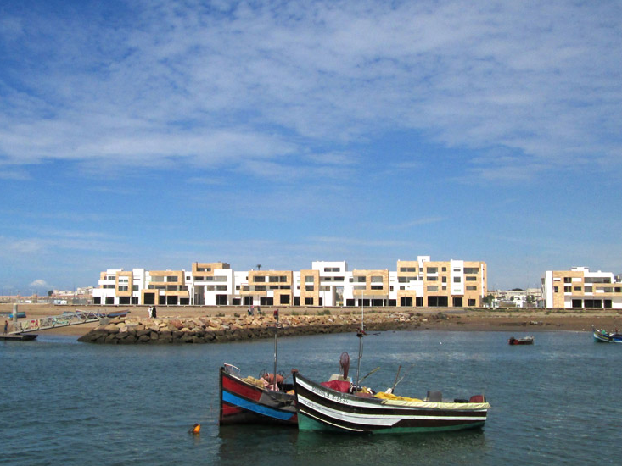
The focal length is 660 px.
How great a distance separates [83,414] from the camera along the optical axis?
29882mm

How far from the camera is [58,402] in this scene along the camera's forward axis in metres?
32.9

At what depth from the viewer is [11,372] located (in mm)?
44820

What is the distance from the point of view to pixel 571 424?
2991cm

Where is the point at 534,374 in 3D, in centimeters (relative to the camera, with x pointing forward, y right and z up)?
(4854, 1609, -1025)

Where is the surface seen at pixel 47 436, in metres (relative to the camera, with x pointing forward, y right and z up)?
(25.45, -10.35, -8.01)

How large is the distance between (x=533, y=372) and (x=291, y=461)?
1234 inches

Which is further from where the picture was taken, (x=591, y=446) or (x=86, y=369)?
(x=86, y=369)

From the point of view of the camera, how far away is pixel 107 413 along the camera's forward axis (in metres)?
30.4

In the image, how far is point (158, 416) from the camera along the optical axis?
29821mm

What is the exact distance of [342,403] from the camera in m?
26.4

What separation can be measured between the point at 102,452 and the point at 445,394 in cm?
2086

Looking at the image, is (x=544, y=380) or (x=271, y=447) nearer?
(x=271, y=447)

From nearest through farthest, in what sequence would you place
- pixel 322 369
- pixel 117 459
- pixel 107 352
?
pixel 117 459 → pixel 322 369 → pixel 107 352

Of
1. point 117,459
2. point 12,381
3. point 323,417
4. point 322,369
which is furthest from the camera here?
point 322,369

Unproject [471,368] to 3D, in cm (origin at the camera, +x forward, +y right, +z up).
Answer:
(5211, 1245, -1065)

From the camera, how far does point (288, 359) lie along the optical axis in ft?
189

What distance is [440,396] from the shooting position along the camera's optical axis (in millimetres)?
28164

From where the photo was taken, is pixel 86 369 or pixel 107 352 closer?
pixel 86 369

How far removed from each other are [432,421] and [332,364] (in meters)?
27.5

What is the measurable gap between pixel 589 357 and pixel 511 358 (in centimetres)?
823

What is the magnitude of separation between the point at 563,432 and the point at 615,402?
9.36m

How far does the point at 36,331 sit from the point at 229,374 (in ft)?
189
